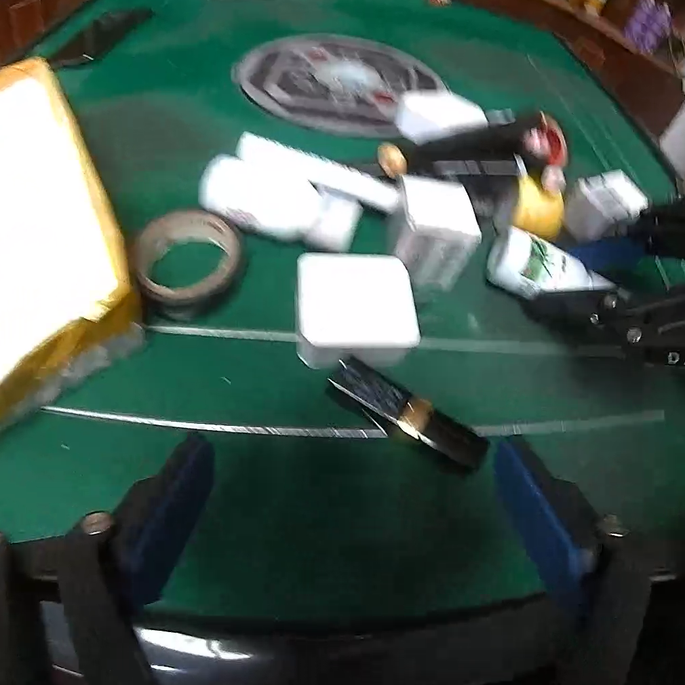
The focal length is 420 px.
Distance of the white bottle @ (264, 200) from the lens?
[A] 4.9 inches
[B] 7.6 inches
[B] 7.6 inches
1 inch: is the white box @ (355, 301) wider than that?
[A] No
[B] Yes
[B] Yes
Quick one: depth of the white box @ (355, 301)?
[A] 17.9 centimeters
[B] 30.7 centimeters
[A] 17.9 centimeters
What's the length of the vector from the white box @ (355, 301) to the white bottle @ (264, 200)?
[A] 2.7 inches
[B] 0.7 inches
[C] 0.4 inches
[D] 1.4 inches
[A] 2.7 inches
